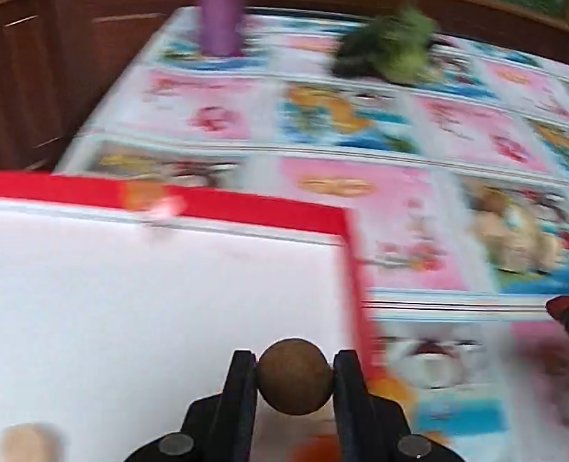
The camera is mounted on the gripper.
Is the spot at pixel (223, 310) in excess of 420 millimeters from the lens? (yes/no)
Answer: no
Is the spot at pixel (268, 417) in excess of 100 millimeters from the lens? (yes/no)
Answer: yes
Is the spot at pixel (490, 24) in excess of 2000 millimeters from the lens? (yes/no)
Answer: no
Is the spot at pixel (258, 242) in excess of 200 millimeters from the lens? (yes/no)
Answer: yes
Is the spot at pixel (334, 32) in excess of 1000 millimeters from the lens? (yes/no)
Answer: no
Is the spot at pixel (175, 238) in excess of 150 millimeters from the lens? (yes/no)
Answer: yes
